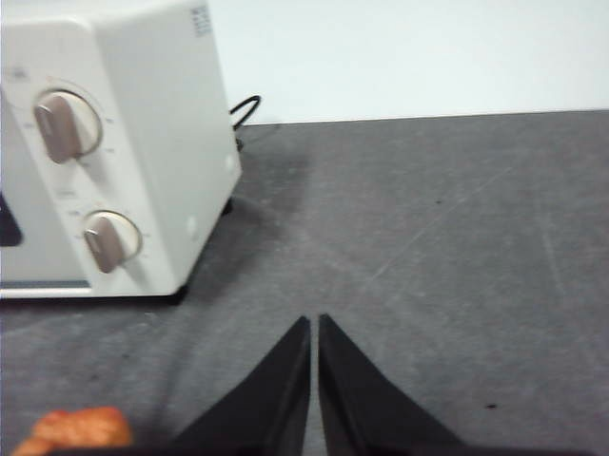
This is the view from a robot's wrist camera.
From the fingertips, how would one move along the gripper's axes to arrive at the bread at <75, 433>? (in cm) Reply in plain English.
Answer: The displacement from the fingertips to the bread at <75, 433> in the end-effector frame is 11cm left, 10cm down and 5cm forward.
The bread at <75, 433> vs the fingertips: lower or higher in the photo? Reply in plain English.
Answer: In the photo, the bread at <75, 433> appears lower than the fingertips.
